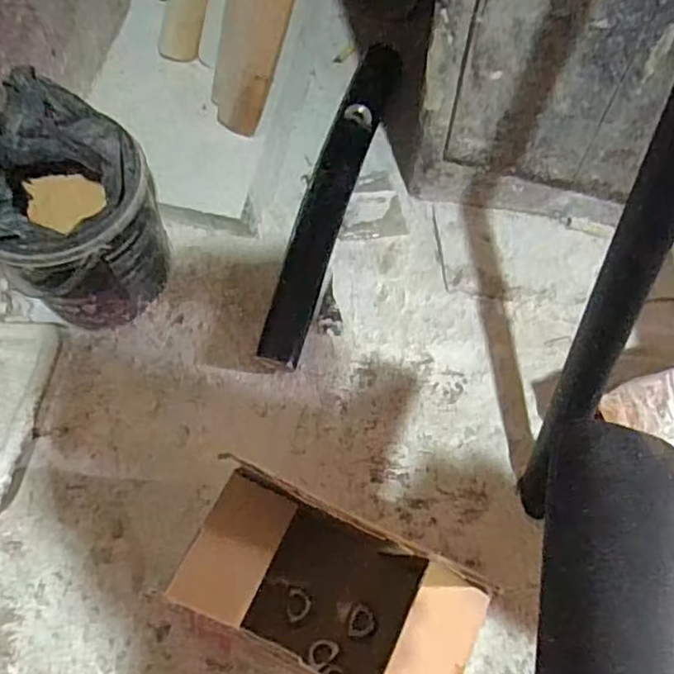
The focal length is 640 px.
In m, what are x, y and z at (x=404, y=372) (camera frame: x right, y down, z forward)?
(0.053, 0.028, 0.504)

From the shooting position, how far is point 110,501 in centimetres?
45.6

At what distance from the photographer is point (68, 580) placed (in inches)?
17.12

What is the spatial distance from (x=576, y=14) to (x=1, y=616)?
0.522 meters

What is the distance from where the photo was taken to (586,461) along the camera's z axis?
0.627 ft

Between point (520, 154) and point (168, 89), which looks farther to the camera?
point (168, 89)

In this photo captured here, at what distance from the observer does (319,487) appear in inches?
18.17

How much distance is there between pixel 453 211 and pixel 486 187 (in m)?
0.035

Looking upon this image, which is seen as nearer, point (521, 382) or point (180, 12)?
point (521, 382)

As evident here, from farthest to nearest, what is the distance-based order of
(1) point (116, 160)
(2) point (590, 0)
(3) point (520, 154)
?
1. (3) point (520, 154)
2. (1) point (116, 160)
3. (2) point (590, 0)

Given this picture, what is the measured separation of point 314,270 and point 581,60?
0.242 meters

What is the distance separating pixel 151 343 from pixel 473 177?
0.961 ft

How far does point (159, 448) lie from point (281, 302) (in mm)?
144

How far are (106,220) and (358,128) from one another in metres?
0.263

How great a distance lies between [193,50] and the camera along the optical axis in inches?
23.69

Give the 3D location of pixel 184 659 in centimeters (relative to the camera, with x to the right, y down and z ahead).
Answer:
(-9.8, 20.7, 41.4)

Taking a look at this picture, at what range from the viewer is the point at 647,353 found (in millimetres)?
511

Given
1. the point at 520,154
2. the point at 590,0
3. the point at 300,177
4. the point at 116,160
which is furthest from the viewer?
the point at 300,177

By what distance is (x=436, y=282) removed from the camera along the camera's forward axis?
0.534 meters

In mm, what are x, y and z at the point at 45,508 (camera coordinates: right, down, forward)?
(-205, 121, 455)

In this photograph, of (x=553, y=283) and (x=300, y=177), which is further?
(x=300, y=177)

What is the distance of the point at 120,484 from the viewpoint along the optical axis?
18.17 inches

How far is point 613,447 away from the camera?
193 millimetres
